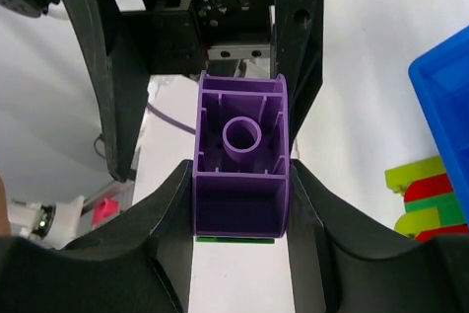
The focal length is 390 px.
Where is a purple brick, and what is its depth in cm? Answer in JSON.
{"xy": [242, 137], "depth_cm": 14.2}
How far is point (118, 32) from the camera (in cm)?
20.7
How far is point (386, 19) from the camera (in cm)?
52.5
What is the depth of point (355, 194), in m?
0.46
